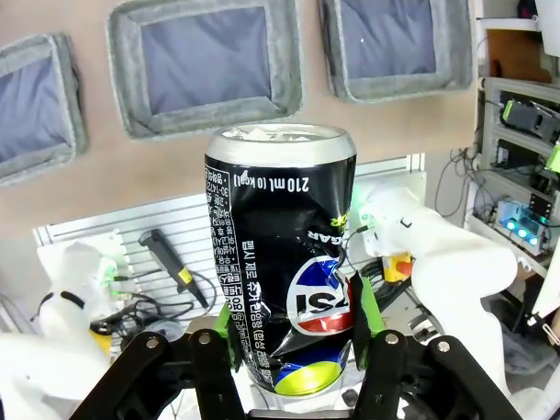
Now find how far the point at (108,125) is from the point at (458,172). Use inches.
74 inches.
Now find how far the point at (401,368) is from the point at (107,414). Use inches.
4 inches.
Now find how far the point at (533,357) is from the point at (120,99). Use inches.
106 inches.
Check if the point at (107,414) is closer to camera than the point at (458,172). (yes/no)
Yes.
I want to know how far the point at (533,357) is from the camera. Use inches.
67 inches.
How far into the scene is the point at (401,368), counting from the camera (inches)?
4 inches.
The point at (108,125) — depth (inches)?
20 inches.
the depth at the point at (120,99) (inches)?
17 inches.
